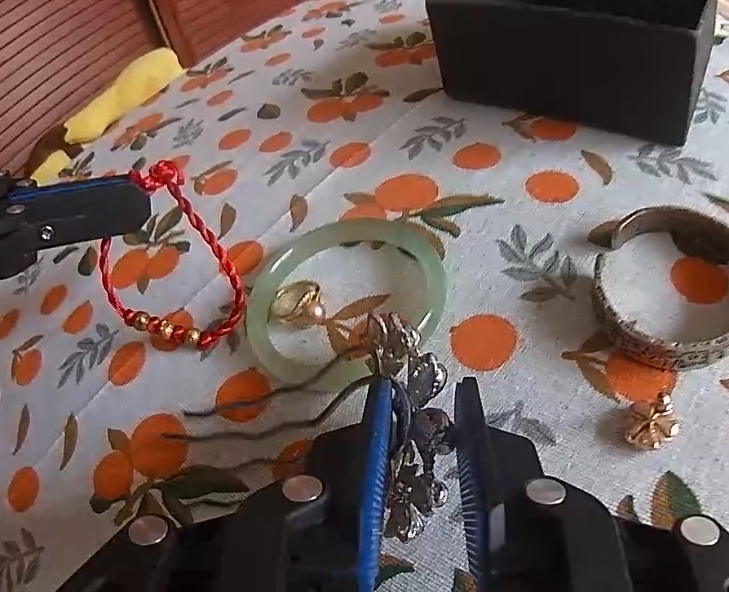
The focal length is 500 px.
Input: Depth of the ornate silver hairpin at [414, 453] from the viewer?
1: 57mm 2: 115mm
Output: 2
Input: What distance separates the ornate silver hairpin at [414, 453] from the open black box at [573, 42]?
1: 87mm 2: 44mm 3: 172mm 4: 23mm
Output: 3
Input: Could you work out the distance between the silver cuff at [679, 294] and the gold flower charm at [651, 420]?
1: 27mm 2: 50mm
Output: 2
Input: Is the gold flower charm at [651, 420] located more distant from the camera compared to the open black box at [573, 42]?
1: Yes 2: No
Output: 2
